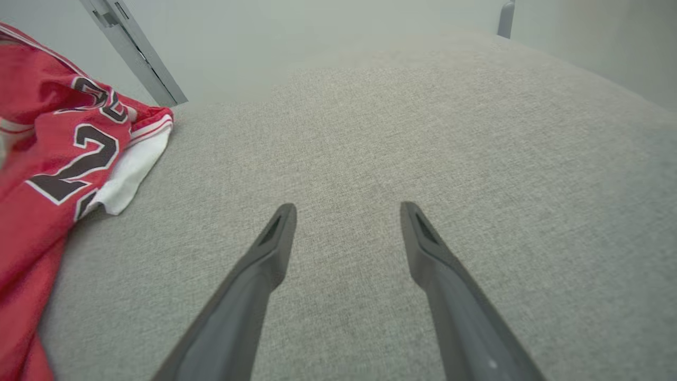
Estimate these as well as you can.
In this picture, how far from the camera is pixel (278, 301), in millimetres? 145 millimetres
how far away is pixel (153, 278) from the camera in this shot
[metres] 0.170 metres
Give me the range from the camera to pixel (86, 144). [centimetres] 22.6 centimetres
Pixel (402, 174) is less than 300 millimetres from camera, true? yes
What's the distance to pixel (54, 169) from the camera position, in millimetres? 210 millimetres
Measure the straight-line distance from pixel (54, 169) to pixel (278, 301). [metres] 0.229 metres
